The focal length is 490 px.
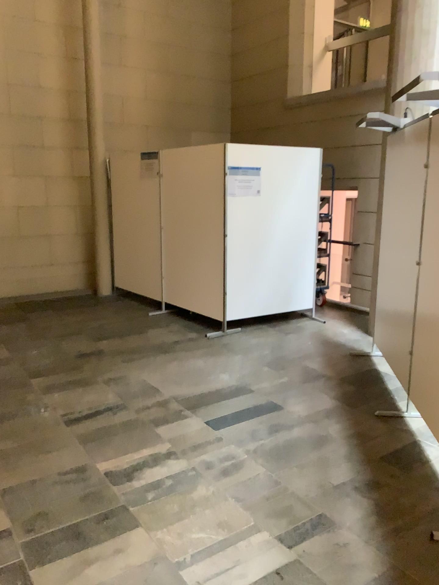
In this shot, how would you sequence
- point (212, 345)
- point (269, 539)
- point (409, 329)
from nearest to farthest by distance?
point (269, 539) → point (409, 329) → point (212, 345)

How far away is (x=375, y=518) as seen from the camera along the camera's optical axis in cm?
229

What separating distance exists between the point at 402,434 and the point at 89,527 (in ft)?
6.35

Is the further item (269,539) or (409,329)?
(409,329)

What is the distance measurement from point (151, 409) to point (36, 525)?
122cm

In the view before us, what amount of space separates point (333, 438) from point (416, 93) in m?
2.02

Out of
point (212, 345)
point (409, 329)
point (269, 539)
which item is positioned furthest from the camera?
point (212, 345)

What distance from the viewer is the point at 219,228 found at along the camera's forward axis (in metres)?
4.91

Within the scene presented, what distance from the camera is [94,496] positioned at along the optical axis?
2.44 meters

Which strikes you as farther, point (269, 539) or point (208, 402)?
point (208, 402)

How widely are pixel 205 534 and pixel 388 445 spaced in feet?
4.33

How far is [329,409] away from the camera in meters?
3.41

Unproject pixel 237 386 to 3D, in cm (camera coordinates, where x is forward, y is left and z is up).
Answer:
(378, -13, -74)

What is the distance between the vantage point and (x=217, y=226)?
495 cm

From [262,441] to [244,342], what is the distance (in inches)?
73.8

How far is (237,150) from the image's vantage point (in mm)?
4941

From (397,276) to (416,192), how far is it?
613 millimetres

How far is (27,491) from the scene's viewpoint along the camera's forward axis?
8.12 feet

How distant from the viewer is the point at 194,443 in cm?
294

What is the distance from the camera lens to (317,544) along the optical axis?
2.12 metres

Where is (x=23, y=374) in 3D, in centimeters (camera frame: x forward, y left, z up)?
(393, 158, -67)

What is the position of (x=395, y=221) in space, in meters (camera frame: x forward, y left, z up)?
(3.54, -1.26, 0.50)
